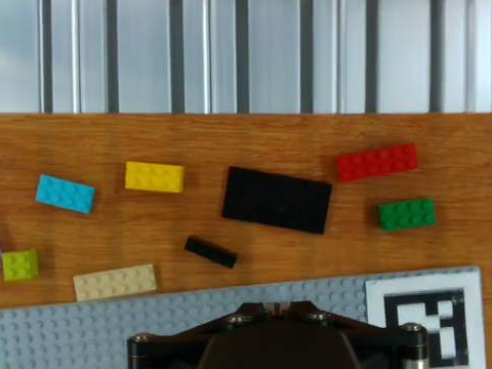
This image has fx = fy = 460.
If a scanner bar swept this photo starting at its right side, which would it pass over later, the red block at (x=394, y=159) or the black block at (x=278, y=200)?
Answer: the black block
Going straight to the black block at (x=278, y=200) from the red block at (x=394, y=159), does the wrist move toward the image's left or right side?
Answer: left
